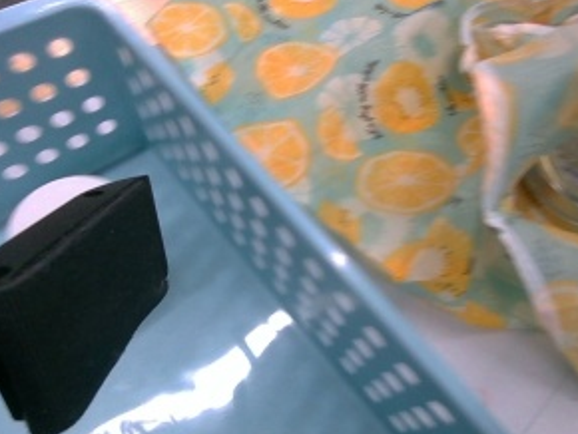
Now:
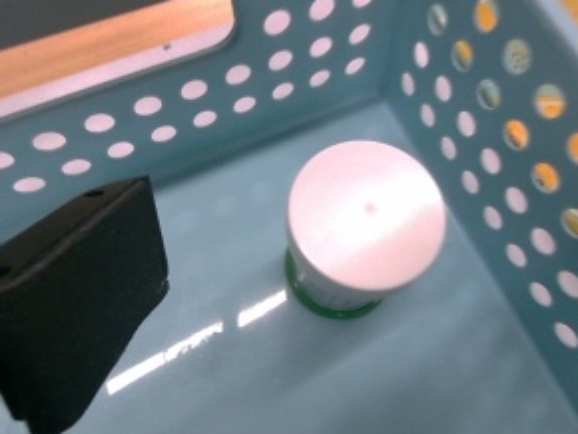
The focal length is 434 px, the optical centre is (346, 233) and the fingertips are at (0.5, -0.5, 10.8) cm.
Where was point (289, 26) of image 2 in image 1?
[21, 109]
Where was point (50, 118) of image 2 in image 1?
out of view
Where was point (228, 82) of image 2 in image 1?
out of view
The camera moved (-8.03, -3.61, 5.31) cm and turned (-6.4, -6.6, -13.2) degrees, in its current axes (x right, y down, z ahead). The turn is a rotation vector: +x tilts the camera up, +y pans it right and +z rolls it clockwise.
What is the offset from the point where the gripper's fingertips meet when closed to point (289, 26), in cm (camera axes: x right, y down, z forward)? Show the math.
Same point in image 1: (21, 109)
Lens distortion: small
Without the rotation = (21, 109) rotated by (6.4, 6.6, 13.2) degrees = (120, 1)
Disparity in x = 120 − 289 = -169 px
Pixels from centre = 120 − 346 = -226 px
Depth = (focal length × move right − pixels from centre × move ahead) ÷ disparity = (434 × (-8.03) − (-226) × 5.31) ÷ (-169) = (-3485.02 − (-1200.06)) ÷ (-169) = -2284.96 ÷ (-169) = 13.5 cm
Right of the camera = (x − centre x) × depth ÷ focal length = (289 − 346) × 13.5 ÷ 434 = -1.8 cm
Down from the camera = (y − centre y) × depth ÷ focal length = (26 − 233) × 13.5 ÷ 434 = -6.4 cm
From the fingertips = (right, down, depth) − fingertips = (-1.8, -6.4, 13.5) − (0.5, -0.5, 10.8) = (-2.3, -5.9, 2.7) cm
Between the fingers? no
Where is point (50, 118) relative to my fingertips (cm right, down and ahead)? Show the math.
Same point in image 1: out of view, so can't triangulate
Estimated depth ≈ 12.1 cm
Right of the camera = (x − centre x) × depth ÷ focal length = (50 − 346) × 12.1 ÷ 434 = -8.3 cm
Down from the camera = (y − centre y) × depth ÷ focal length = (118 − 233) × 12.1 ÷ 434 = -3.2 cm
From the fingertips = (right, down, depth) − fingertips = (-8.3, -3.2, 12.1) − (0.5, -0.5, 10.8) = (-8.8, -2.7, 1.3) cm
Between the fingers? no
